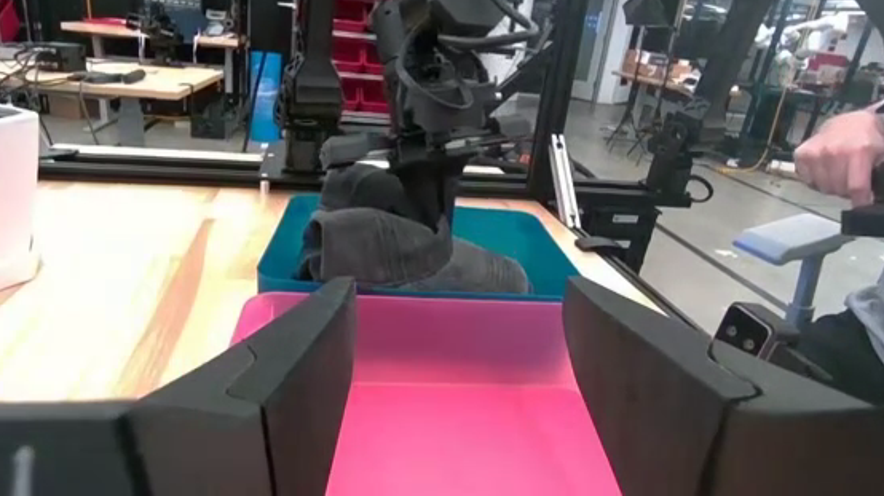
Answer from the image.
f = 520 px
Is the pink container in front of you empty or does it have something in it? The part of it I can see is empty.
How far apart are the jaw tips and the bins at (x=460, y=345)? Approximately 28.0 cm.
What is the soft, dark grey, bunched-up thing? Dark grey fabric
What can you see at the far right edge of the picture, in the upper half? A person's hand
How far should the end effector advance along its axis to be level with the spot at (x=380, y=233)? Approximately 25.1 cm.
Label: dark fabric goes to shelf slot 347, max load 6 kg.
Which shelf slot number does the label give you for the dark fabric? The label gives shelf slot 347.
